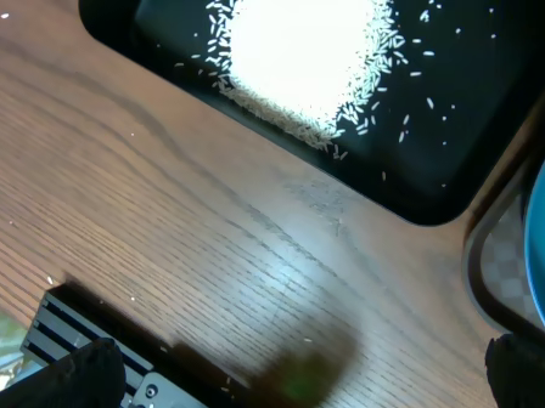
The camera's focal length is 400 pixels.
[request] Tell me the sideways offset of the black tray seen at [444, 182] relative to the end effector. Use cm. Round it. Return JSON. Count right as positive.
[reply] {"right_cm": 9}
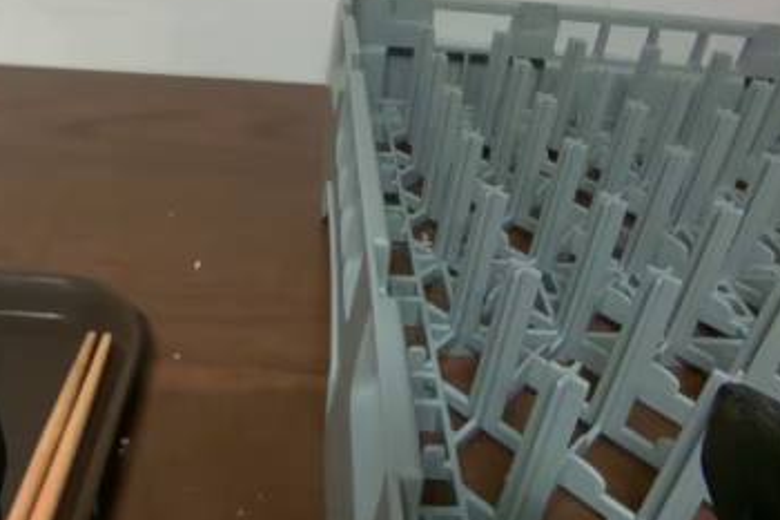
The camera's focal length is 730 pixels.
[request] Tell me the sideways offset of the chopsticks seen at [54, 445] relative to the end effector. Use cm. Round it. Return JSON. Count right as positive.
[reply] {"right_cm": -11}
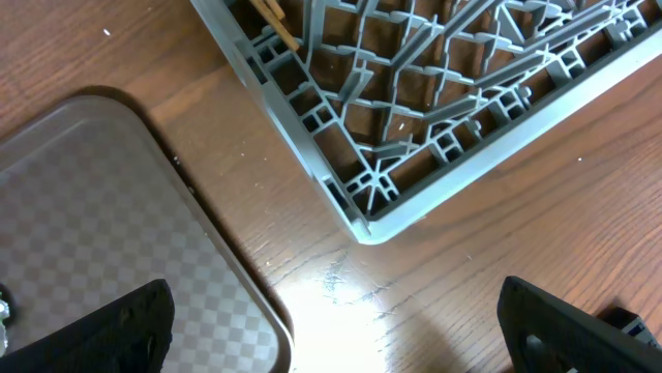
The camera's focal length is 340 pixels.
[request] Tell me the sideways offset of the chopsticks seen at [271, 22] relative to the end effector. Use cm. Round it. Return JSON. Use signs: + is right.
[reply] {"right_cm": -5}
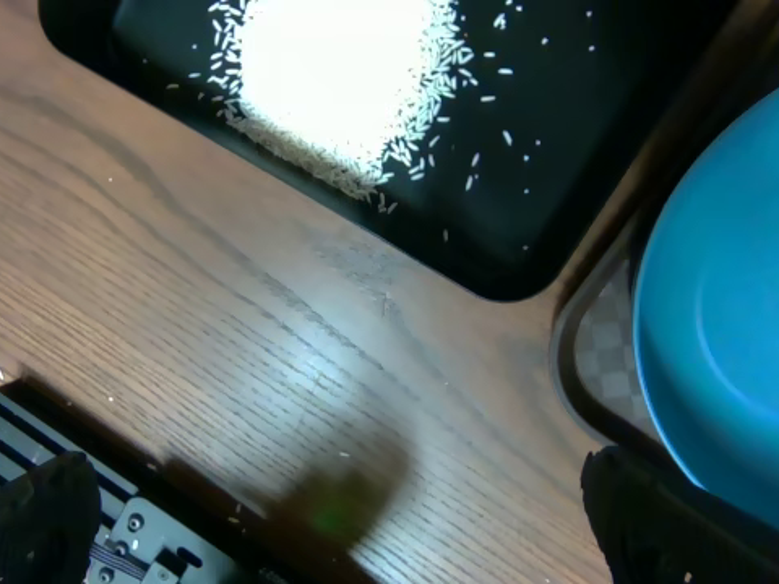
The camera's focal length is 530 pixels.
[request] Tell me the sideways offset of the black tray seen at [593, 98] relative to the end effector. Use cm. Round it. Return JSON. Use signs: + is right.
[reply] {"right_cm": 12}
